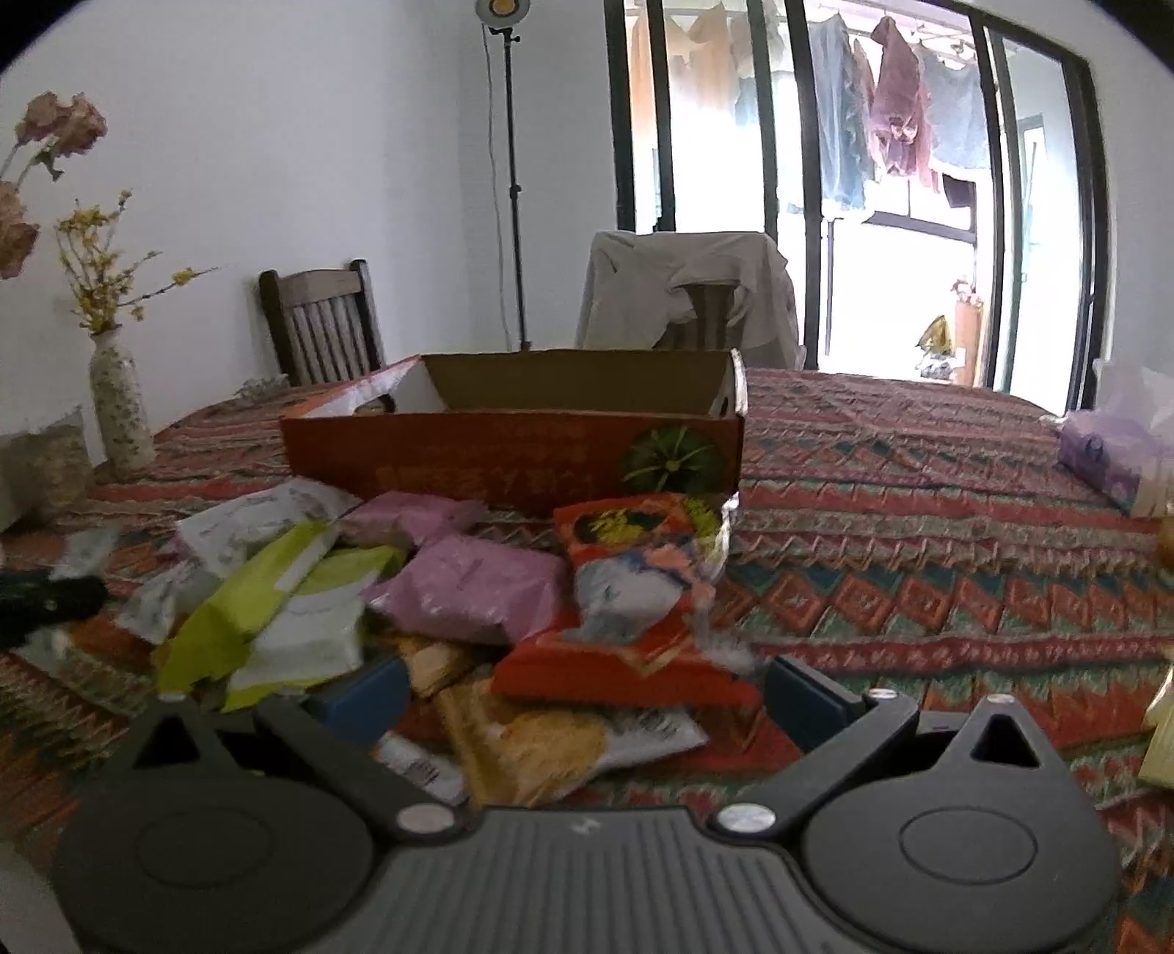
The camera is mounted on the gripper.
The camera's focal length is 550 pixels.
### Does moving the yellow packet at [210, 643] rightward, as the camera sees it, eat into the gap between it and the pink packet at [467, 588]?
yes

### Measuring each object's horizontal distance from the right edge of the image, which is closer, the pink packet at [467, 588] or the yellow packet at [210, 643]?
the pink packet

